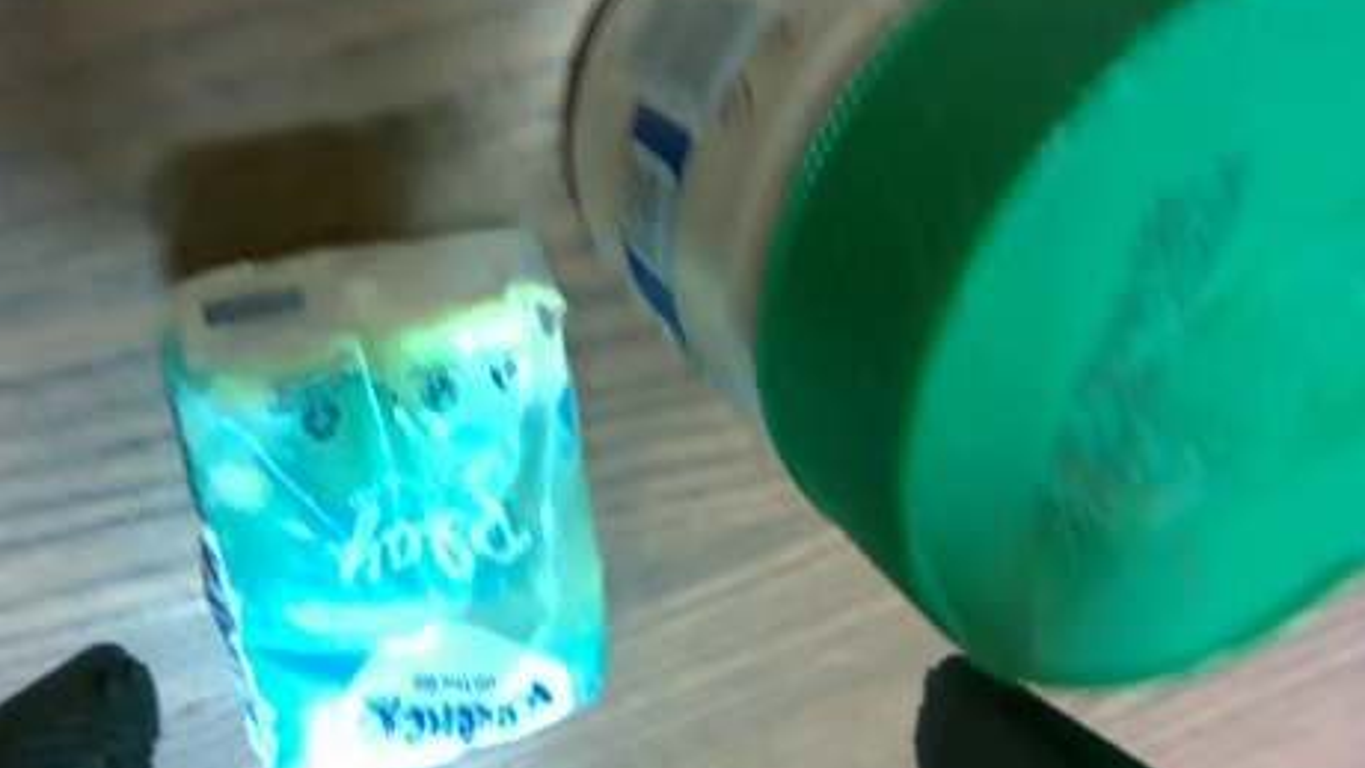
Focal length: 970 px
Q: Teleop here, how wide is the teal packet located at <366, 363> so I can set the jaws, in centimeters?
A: Somewhere near 4.9 cm.
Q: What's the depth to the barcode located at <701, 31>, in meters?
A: Approximately 0.104 m.
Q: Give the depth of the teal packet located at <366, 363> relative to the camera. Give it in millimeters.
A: The teal packet located at <366, 363> sits about 111 mm away.
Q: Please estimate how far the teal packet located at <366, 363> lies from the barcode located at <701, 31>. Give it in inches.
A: Close to 2.1 in.
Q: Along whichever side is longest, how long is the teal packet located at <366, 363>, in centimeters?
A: Maybe 7.2 cm.
